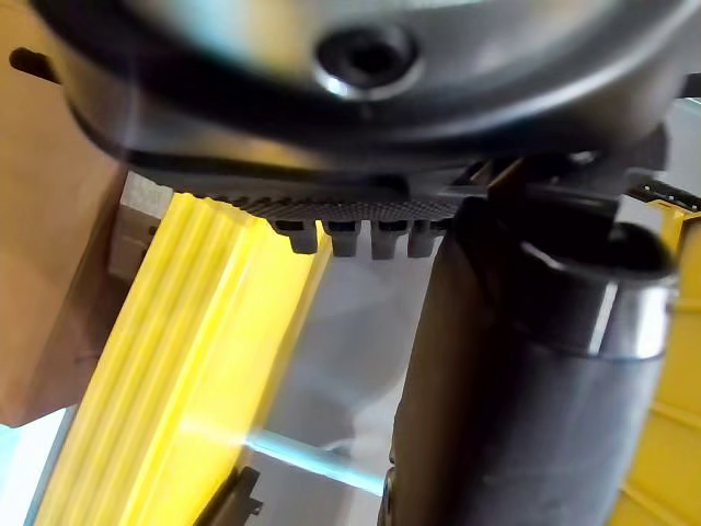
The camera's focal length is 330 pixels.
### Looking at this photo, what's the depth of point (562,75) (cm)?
Roughly 4.0 cm.

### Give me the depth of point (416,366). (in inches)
2.8 in from the camera.

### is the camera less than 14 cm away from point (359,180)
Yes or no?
Yes.

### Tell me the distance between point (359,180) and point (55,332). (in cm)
The distance is about 51.3 cm.

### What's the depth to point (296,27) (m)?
0.039 m, roughly.

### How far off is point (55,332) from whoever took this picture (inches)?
15.5 in.

